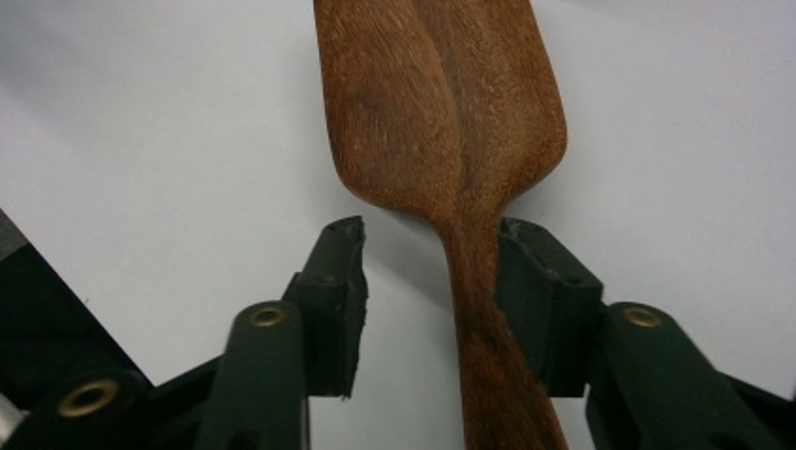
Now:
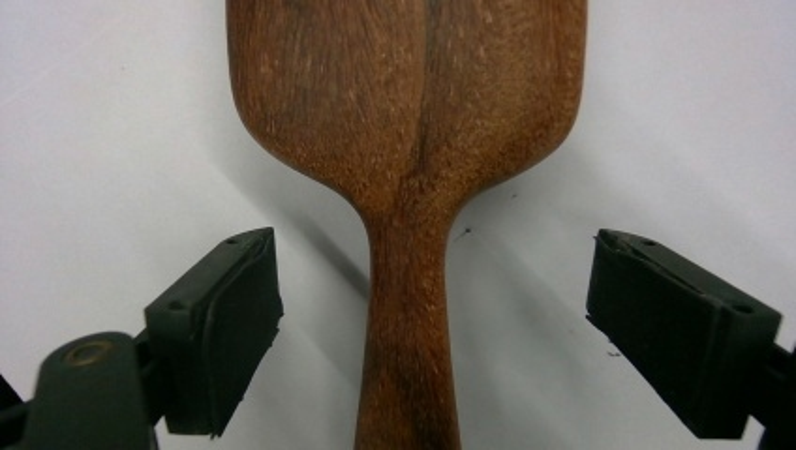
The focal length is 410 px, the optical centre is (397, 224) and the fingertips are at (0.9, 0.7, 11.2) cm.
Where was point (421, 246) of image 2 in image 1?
[480, 236]
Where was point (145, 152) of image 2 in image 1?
[268, 232]
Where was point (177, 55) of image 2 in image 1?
[283, 166]
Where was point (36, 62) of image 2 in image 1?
[193, 189]
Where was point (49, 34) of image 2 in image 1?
[201, 170]
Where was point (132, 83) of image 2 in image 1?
[255, 189]
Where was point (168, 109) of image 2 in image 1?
[281, 201]
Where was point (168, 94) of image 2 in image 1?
[280, 192]
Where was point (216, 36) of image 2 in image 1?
[308, 150]
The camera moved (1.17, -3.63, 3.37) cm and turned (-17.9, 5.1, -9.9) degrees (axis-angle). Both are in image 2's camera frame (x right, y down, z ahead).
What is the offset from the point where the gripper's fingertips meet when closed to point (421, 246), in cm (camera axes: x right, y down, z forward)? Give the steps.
In image 1: (480, 236)
Lens distortion: small
Corrected for the turn = (480, 236) rotated by (17.9, -5.1, 9.9) degrees = (453, 118)
Disparity in y = 118 - 246 = -128 px
Pixels from centre = 118 - 224 = -106 px
Depth = (focal length * move down - pixels from centre * move ahead) / disparity = (410 * (-3.63) - (-106) * 3.37) / (-128) = (-1488.3 - (-357.22)) / (-128) = -1131.08 / (-128) = 8.8 cm
Right of the camera = (x - centre x) * depth / focal length = (421 - 397) * 8.8 / 410 = 0.5 cm
Down from the camera = (y - centre y) * depth / focal length = (246 - 224) * 8.8 / 410 = 0.5 cm
From the fingertips = (right, down, depth) - fingertips = (0.5, 0.5, 8.8) - (0.9, 0.7, 11.2) = (-0.4, -0.2, -2.4) cm
Between the fingers? yes
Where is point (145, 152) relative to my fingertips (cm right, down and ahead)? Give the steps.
In image 1: (268, 232)
Lens distortion: small
Corrected for the turn = (268, 232) rotated by (17.9, -5.1, 9.9) degrees = (231, 71)
Disparity in x = 231 - 145 = 86 px
Pixels from centre = 231 - 397 = -166 px
Depth = (focal length * move right - pixels from centre * move ahead) / disparity = (410 * 1.17 - (-166) * 3.37) / 86 = (479.7 - (-559.42)) / 86 = 1039.12 / 86 = 12.1 cm
Right of the camera = (x - centre x) * depth / focal length = (145 - 397) * 12.1 / 410 = -7.4 cm
Down from the camera = (y - centre y) * depth / focal length = (152 - 224) * 12.1 / 410 = -2.1 cm
From the fingertips = (right, down, depth) - fingertips = (-7.4, -2.1, 12.1) - (0.9, 0.7, 11.2) = (-8.3, -2.8, 0.9) cm
Between the fingers? no
